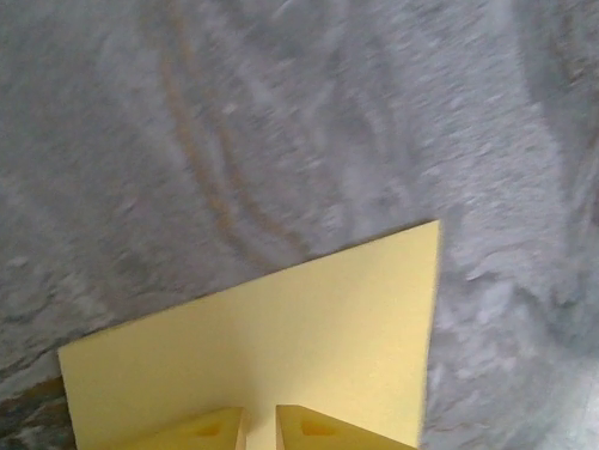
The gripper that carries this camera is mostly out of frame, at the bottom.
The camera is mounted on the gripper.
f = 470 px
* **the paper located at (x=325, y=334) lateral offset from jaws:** Right by 15 millimetres
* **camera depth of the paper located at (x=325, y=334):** 107 millimetres
